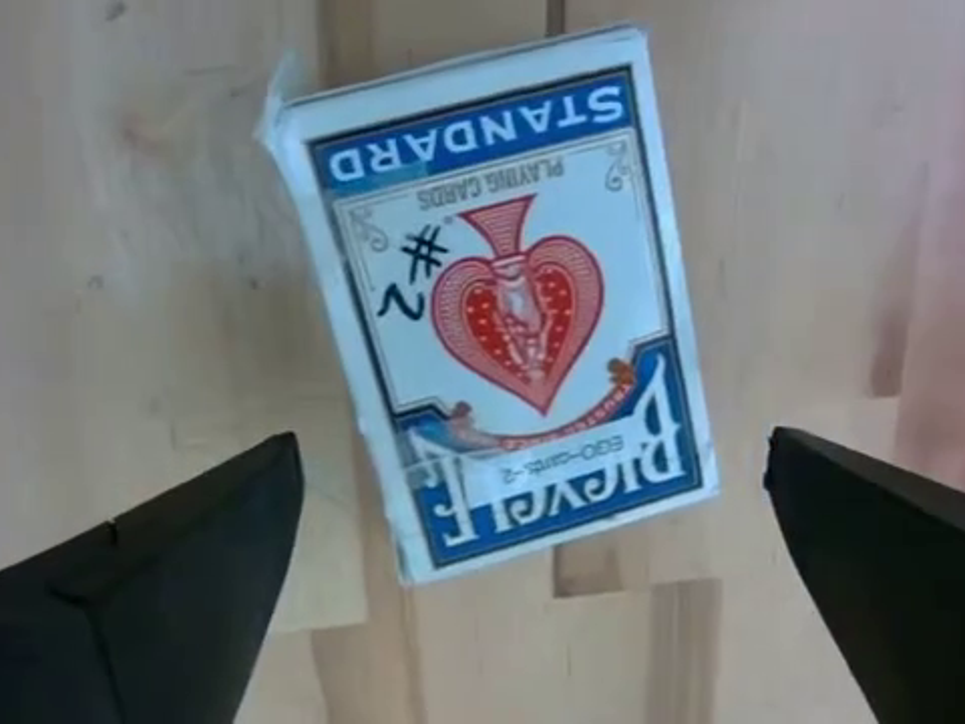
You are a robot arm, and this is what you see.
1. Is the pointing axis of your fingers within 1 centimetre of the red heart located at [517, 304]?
no
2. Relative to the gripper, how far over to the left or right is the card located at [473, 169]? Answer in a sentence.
In the left-right direction, the card located at [473, 169] is displaced from the claw by 1.3 centimetres left.
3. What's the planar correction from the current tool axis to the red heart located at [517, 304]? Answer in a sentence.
In the tool frame, pointing the fingers straight at the red heart located at [517, 304] calls for a shift of 0.5 centimetres left and 2.1 centimetres up.
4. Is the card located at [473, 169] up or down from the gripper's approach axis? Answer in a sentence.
In the gripper's frame, the vertical direction toward the card located at [473, 169] is up.
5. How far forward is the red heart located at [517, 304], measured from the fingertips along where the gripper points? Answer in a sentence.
Along the tool axis, the red heart located at [517, 304] sits beyond the tool tip by 2.3 centimetres.
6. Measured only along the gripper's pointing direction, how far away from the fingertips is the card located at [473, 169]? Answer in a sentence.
Moving straight along its axis, the tool tip reaches the level of the card located at [473, 169] after 2.5 centimetres.
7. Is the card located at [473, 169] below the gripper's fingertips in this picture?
No.
